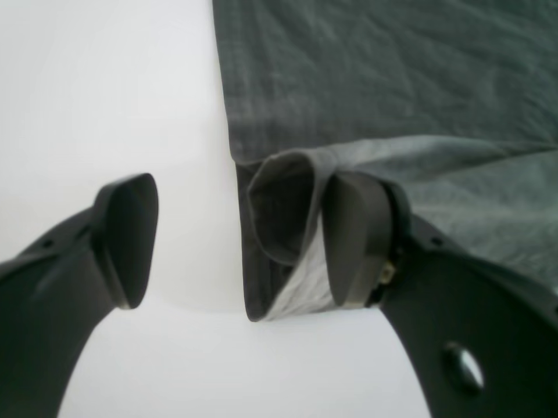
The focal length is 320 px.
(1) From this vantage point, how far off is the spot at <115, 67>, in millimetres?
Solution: 200 mm
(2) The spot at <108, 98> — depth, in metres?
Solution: 0.200 m
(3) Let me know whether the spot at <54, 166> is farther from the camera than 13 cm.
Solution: yes
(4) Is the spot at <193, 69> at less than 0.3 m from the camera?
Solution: yes
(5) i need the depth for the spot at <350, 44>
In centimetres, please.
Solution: 21.4 cm
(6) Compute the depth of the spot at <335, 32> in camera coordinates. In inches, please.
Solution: 8.4 in
